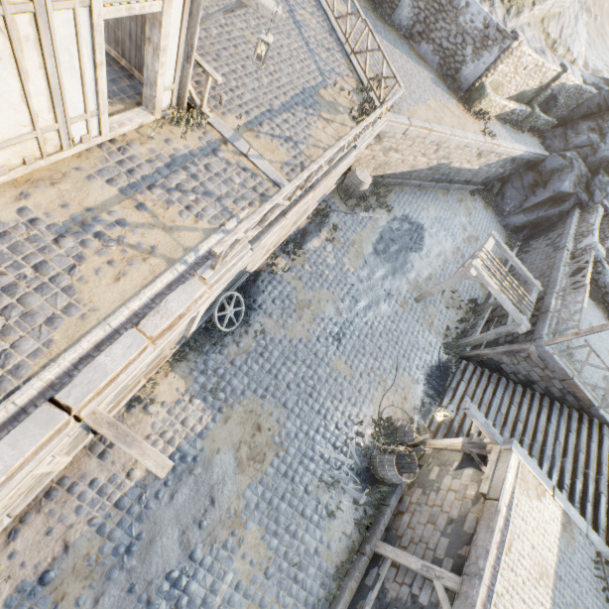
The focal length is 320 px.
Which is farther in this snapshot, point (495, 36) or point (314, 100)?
point (495, 36)

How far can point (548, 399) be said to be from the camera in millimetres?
12192

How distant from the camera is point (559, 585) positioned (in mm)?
7321

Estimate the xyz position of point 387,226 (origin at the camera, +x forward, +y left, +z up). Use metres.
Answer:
(15.19, -3.99, 3.74)

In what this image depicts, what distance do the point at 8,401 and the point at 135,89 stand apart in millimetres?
6931

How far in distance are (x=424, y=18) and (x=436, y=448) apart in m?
20.2

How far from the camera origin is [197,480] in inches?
304

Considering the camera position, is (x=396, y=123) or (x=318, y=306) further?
(x=396, y=123)

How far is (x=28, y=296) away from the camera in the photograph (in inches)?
191

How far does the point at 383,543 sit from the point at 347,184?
1309cm

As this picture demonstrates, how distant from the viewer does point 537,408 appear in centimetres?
1194

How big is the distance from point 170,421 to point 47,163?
236 inches

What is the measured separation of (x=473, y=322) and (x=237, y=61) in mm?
13870

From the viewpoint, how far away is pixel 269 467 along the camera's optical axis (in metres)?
8.56

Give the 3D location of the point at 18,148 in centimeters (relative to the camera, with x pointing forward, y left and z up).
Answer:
(516, 460, 251)

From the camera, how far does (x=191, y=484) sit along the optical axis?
764cm

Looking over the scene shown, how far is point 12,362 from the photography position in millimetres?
4470

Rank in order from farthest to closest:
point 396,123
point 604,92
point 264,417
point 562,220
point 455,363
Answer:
point 604,92 → point 562,220 → point 455,363 → point 396,123 → point 264,417

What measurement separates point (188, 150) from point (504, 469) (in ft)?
36.0

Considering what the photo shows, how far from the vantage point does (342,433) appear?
9919 mm

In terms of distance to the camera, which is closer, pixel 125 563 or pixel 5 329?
pixel 5 329

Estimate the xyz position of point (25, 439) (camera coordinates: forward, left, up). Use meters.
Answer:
(4.12, 3.58, -1.74)

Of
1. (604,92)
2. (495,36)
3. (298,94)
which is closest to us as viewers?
(298,94)
